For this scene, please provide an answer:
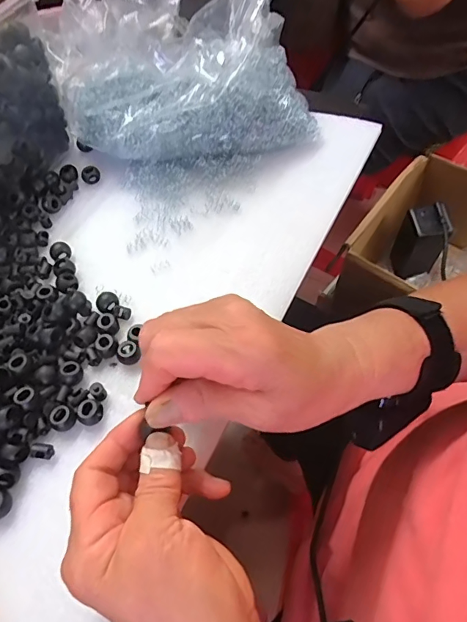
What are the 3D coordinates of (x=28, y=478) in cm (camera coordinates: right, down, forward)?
(-13.4, 10.9, 28.3)

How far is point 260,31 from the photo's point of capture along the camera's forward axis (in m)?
0.388

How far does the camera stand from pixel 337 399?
9.82 inches

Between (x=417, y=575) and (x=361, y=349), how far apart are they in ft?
0.445

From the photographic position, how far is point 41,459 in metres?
0.289

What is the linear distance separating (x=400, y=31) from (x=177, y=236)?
1.718 ft

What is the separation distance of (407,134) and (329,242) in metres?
0.458

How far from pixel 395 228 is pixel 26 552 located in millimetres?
615

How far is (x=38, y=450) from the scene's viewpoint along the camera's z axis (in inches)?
11.24

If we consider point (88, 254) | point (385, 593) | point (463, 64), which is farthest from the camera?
point (463, 64)

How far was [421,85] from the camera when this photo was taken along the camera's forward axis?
650 mm

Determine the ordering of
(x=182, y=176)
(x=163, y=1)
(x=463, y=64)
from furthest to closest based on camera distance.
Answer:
(x=463, y=64), (x=163, y=1), (x=182, y=176)

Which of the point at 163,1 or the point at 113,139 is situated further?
the point at 163,1

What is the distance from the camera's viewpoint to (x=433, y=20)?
64.6cm

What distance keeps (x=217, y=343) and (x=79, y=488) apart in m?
0.105

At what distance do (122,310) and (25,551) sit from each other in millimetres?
171

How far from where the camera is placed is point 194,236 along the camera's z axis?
0.386 m

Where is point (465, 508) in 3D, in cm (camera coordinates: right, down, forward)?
(13.0, 11.1, 25.4)

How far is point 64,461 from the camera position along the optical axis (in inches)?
11.47

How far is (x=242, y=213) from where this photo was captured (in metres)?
0.400

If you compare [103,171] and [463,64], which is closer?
[103,171]

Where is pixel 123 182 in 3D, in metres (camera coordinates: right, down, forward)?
(-0.107, -0.124, 0.429)
